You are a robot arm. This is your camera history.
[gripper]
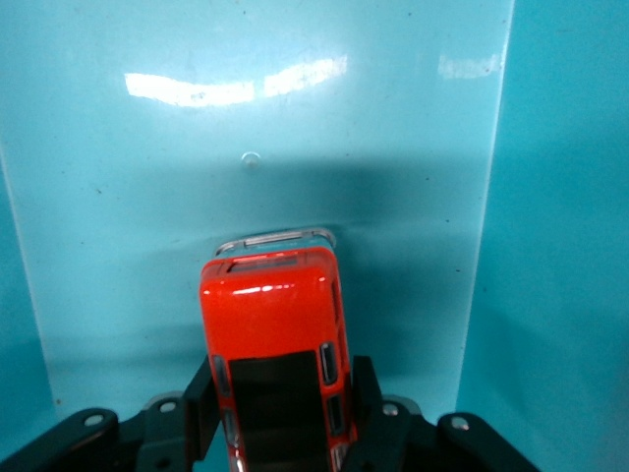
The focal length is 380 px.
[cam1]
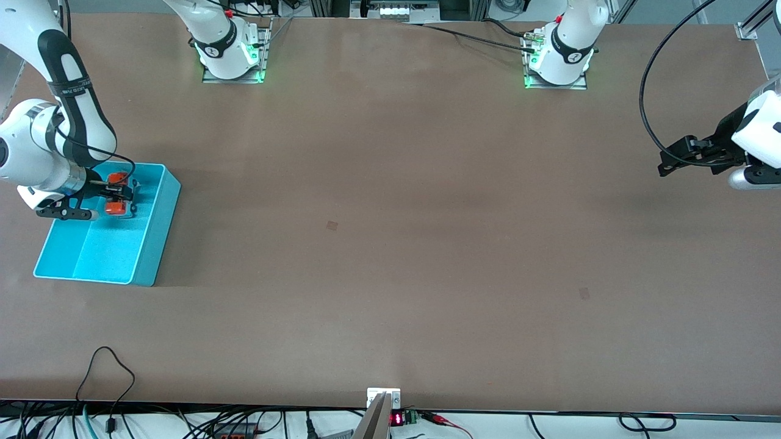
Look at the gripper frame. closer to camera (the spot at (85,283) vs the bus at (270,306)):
the bus at (270,306)
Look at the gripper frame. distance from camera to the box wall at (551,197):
13cm
